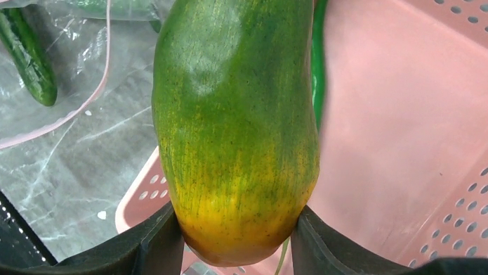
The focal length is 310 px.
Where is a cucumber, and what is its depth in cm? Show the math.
Location: (14, 32)
Edge pixels: (13, 61), (40, 46)
Apparent span = √((40 − 13)² + (61 − 46)²) = 31 px
Physical span ≈ 3.1 cm
Distance from the camera = focal length × physical span / apparent span = 310 × 3.1 / 31 = 31.0 cm
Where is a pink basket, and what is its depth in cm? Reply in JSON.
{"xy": [427, 193], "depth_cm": 25.6}
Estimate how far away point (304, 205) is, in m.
0.12
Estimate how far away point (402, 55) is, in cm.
26.0
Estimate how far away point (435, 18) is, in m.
0.25
